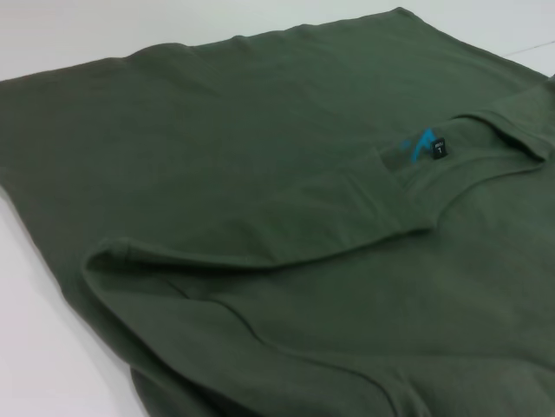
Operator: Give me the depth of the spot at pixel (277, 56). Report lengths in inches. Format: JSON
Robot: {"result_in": 20.0}
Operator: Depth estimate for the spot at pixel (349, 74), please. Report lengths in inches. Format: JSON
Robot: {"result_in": 19.6}
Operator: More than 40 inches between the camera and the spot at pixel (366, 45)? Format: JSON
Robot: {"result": false}
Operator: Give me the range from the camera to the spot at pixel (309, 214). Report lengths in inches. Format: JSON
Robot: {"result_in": 12.8}
